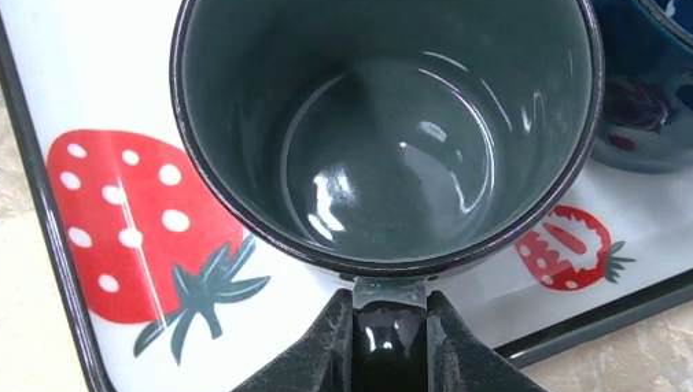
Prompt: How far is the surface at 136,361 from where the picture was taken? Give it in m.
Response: 0.194 metres or so.

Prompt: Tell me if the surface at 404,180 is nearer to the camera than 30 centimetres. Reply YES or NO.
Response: YES

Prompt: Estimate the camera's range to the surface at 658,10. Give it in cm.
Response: It's roughly 12.5 centimetres from the lens.

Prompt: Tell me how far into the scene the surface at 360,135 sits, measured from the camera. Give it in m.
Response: Depth: 0.166 metres.

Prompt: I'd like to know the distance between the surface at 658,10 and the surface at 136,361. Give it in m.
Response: Straight line: 0.177 metres.

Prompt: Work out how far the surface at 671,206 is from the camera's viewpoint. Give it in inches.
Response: Approximately 7.8 inches.

